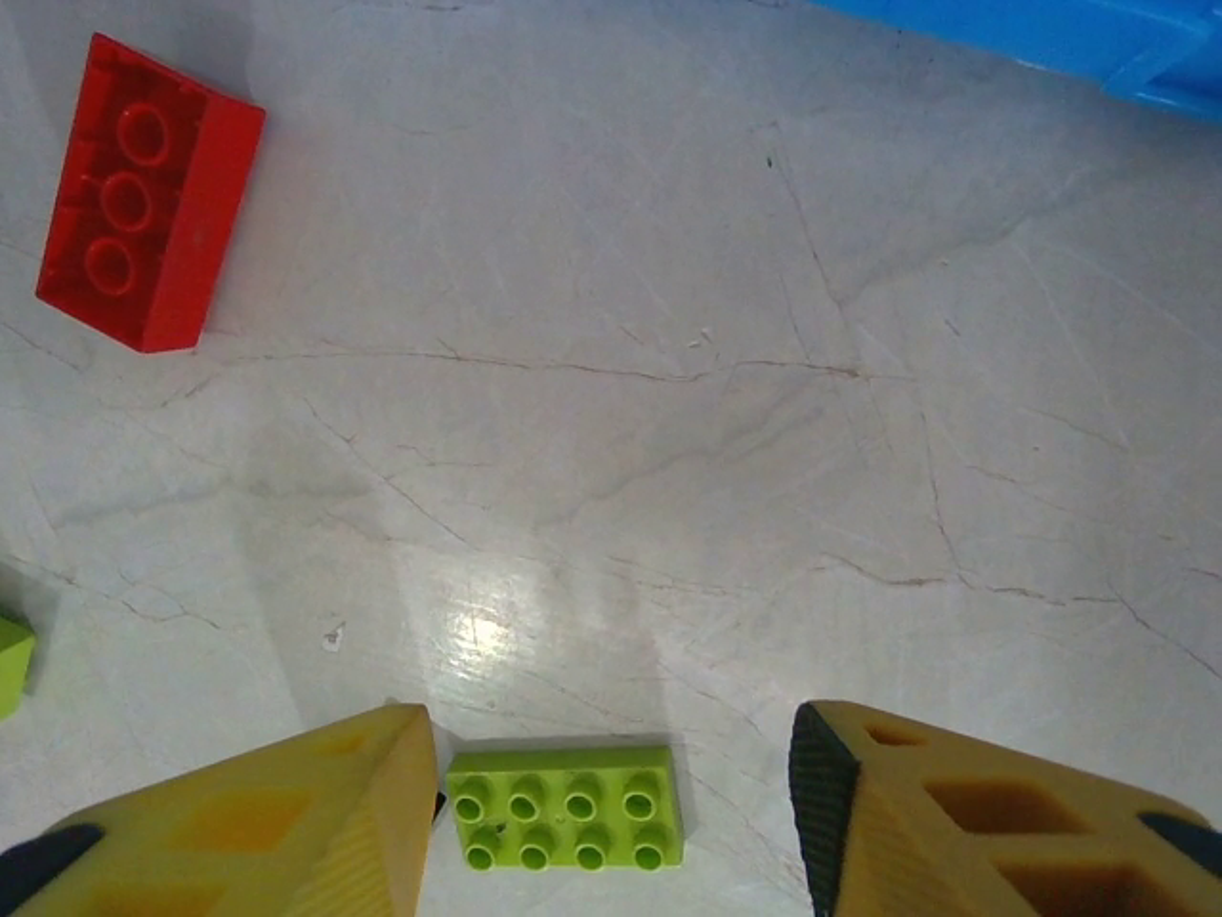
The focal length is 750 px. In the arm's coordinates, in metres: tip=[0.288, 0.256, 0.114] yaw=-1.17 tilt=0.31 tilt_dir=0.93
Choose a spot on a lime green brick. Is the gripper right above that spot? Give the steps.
Lime green brick: at (592, 810)
Spot straight below the gripper: (675, 525)
Offset right in the image ≈ -0.021 m
Offset up in the image ≈ -0.078 m
Image right, in the arm's axes = (cos(yaw), sin(yaw)) = (cos(-1.17), sin(-1.17)) = (0.390, -0.921)
Image up, in the arm's axes = (-sin(yaw), cos(yaw)) = (0.921, 0.390)
Move = offset right × image right + offset up × image up = -0.021 × (0.390, -0.921) + (-0.078) × (0.921, 0.390) = (-0.080, -0.011) m
New position = tip + move = (0.288, 0.256) + (-0.080, -0.011) = (0.208, 0.245) m
Length of the move = √((-0.080)² + (-0.011)²) = 0.081 m
Lined up (within 0.02 m)? 0.081 ≥ 0.02, so no
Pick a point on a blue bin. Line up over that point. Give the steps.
Blue bin: at (1152, 52)
Spot straight below the gripper: (675, 525)
Offset right in the image ≈ 0.076 m
Offset up in the image ≈ 0.090 m
Image right, in the arm's axes = (cos(yaw), sin(yaw)) = (cos(-1.17), sin(-1.17)) = (0.390, -0.921)
Image up, in the arm's axes = (-sin(yaw), cos(yaw)) = (0.921, 0.390)
Move = offset right × image right + offset up × image up = 0.076 × (0.390, -0.921) + 0.090 × (0.921, 0.390) = (0.113, -0.035) m
New position = tip + move = (0.288, 0.256) + (0.113, -0.035) = (0.401, 0.221) m
Length of the move = √(0.113² + (-0.035)²) = 0.118 m
Lined up already (within 0.02 m)? 0.118 ≥ 0.02, so no
